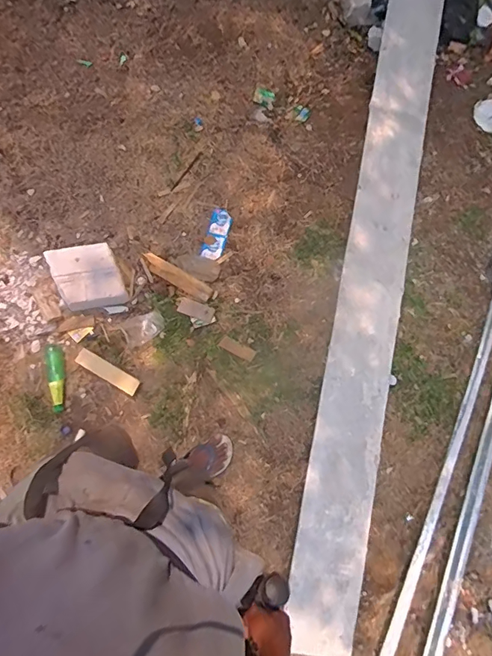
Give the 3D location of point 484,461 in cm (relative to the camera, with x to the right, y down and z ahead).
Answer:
(74.0, 41.4, 135.1)

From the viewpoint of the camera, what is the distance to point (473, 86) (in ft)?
5.694

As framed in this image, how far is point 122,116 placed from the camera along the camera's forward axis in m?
1.641

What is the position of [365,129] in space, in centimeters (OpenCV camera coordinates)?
(43.9, -73.0, 160.5)

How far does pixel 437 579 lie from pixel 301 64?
1.882 m

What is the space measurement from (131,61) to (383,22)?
0.998m

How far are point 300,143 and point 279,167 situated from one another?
13.5 centimetres

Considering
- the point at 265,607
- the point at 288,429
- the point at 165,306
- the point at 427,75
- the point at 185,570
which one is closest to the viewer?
the point at 185,570

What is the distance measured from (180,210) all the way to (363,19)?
1074 mm

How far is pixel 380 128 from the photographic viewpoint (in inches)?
62.62

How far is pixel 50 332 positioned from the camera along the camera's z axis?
1487 mm

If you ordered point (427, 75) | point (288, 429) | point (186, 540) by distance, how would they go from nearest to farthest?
point (186, 540), point (288, 429), point (427, 75)

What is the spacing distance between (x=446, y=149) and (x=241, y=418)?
126.5cm

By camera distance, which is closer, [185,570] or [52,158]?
[185,570]

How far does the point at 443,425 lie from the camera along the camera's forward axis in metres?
1.417

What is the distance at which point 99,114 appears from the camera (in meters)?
1.631

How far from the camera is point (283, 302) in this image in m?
1.514

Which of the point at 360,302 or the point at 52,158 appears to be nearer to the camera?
the point at 360,302

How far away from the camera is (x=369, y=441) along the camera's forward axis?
1382mm

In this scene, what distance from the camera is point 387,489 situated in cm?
135.7

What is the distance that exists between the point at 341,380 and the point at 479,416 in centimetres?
46.7

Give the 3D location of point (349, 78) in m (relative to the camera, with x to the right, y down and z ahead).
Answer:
(0.407, -0.983, 1.715)
